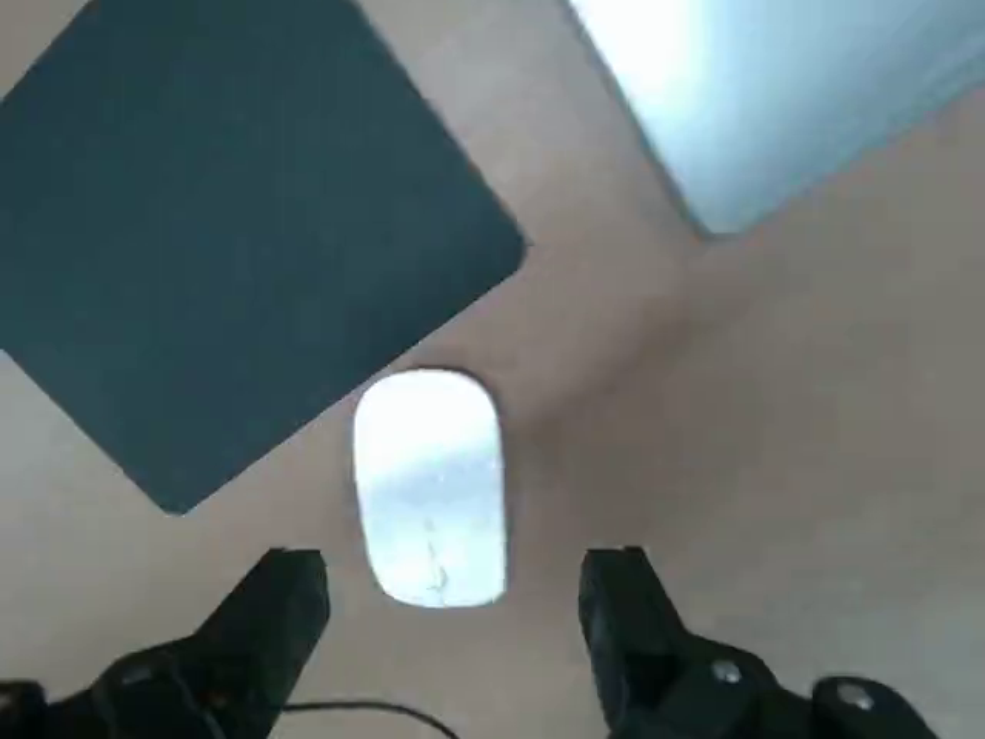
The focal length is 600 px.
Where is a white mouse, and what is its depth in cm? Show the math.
Position in the image: (425, 439)
Endpoints: (357, 493), (503, 484)
Apparent size = √((503 − 357)² + (493 − 484)²) = 146 px
Actual size ≈ 6.0 cm
Distance = focal length × actual size ÷ apparent size = 600 × 6.0 ÷ 146 = 24.7 cm
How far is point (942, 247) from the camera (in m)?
0.21
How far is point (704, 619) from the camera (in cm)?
26.6
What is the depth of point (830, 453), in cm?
23.5
